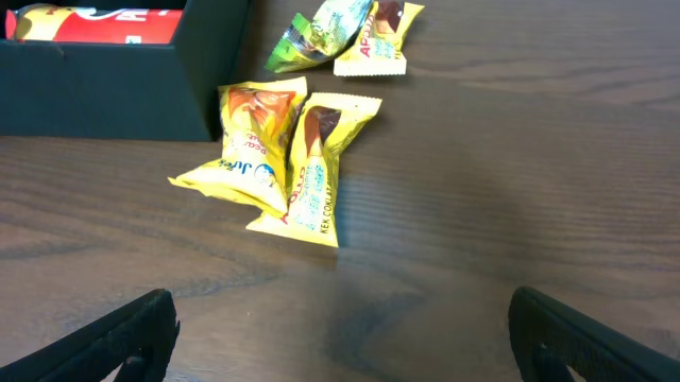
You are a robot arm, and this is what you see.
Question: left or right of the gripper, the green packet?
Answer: That's left.

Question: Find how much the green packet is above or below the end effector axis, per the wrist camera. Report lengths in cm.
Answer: You need 6.6 centimetres up.

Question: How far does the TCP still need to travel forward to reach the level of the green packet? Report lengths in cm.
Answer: Approximately 20.9 centimetres.

